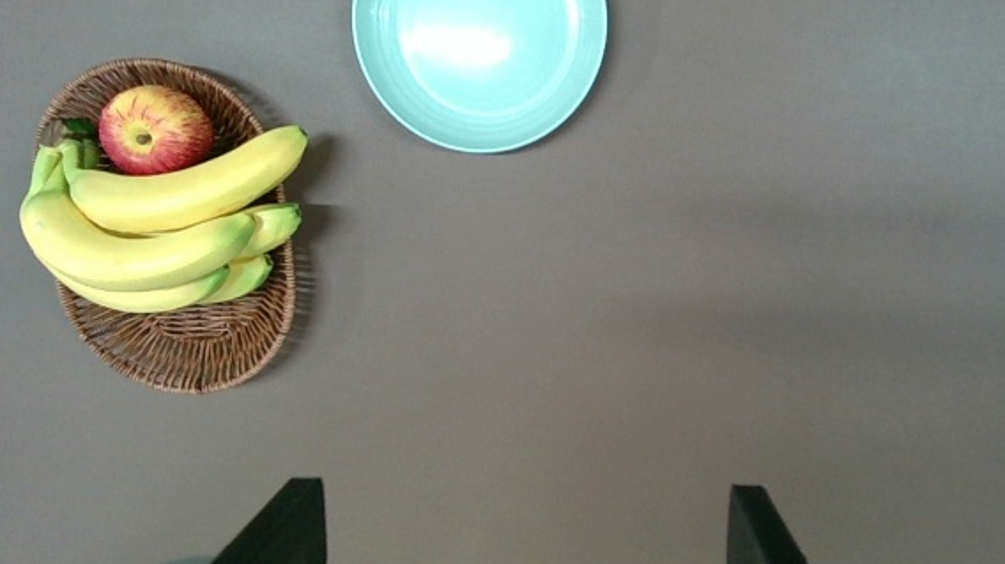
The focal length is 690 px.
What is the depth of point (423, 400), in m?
0.622
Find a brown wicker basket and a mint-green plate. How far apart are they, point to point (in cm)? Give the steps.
Brown wicker basket: pixel (199, 349), depth ≈ 60.1 cm
Mint-green plate: pixel (482, 22), depth ≈ 54.6 cm
Difference in the image plane ≈ 37.2 cm
Depth difference = 60.1 − 54.6 = 5.5 cm
Straight-line distance = √(difference in the image plane² + depth difference²) = √(37.2² + 5.5²) = 37.6 cm
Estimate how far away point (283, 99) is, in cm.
56.6
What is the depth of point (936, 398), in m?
0.615
